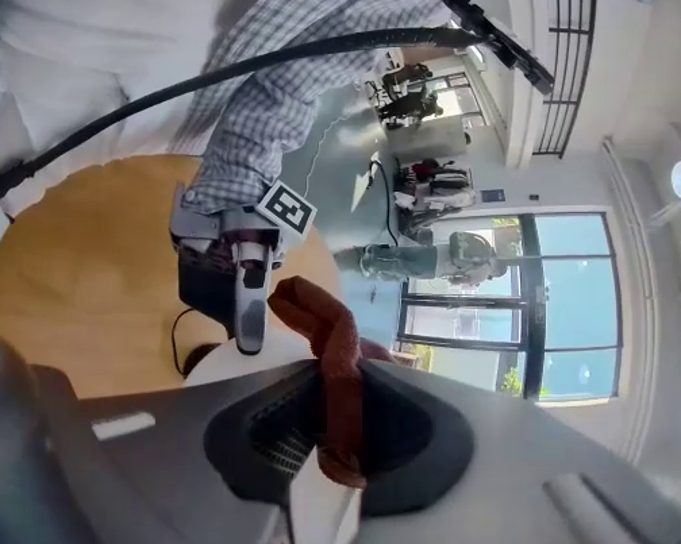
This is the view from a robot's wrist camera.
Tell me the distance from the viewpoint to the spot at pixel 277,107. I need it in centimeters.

Looks like 18.1 centimeters.

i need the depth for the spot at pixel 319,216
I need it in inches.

Roughly 75.6 inches from the viewpoint.

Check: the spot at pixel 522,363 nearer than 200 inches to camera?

Yes.

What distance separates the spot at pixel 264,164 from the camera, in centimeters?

Estimated at 21.5 centimeters.

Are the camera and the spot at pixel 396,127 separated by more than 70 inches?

Yes.

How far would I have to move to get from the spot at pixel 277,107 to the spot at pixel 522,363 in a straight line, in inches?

My estimate is 169.2 inches.

